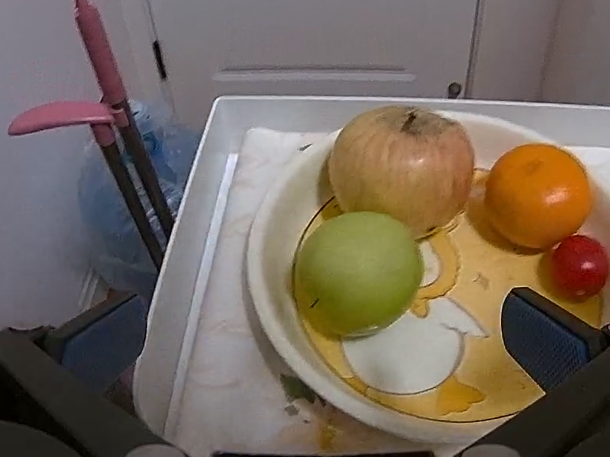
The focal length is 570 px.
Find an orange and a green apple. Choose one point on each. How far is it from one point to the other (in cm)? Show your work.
Orange: at (537, 190), depth ≈ 27.1 cm
Green apple: at (359, 269), depth ≈ 23.3 cm
Offset in the image plane ≈ 9.7 cm
Depth offset = 27.1 − 23.3 = 3.8 cm
Total distance = √(offset in the image plane² + depth offset²) = √(9.7² + 3.8²) = 10.4 cm
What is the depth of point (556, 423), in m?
0.066
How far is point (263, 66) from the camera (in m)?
1.366
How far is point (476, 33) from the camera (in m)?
1.266
